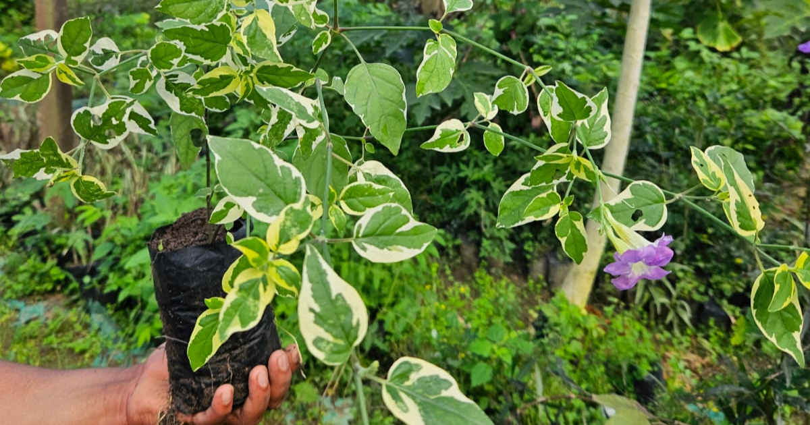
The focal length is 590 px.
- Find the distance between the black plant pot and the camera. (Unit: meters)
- 0.446 m
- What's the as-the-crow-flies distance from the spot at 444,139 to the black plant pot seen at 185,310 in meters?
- 0.235 m
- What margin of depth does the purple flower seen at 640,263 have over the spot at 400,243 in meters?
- 0.076 m
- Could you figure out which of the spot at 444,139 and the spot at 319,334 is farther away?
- the spot at 444,139
